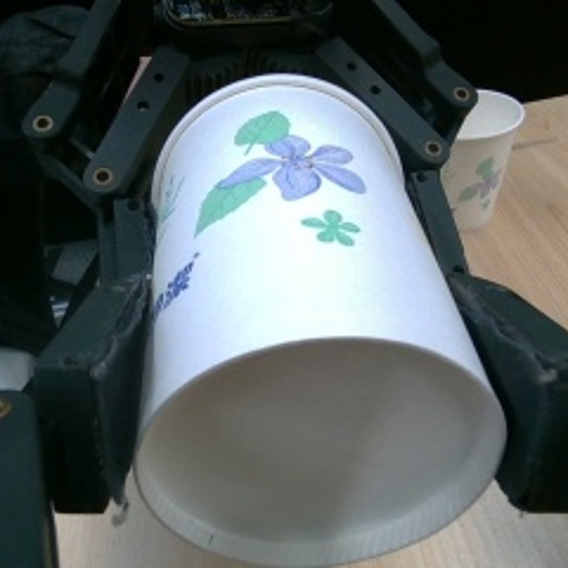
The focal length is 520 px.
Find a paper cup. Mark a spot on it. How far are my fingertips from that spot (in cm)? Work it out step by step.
Where the fingertips would meet: pixel (295, 313), depth ≈ 11.2 cm
Paper cup: pixel (323, 431), depth ≈ 7.2 cm
Ahead = object depth - fingertip depth = 7.2 - 11.2 = -4.0 cm
Right of the fingertips ≈ 0.1 cm
Down from the fingertips ≈ 1.4 cm
Total distance = √(ahead² + right² + down²) = √((-4.0)² + 0.1² + 1.4²) = 4.2 cm
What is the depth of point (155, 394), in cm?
6.9
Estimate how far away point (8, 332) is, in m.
0.36
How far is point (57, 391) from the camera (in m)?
0.07
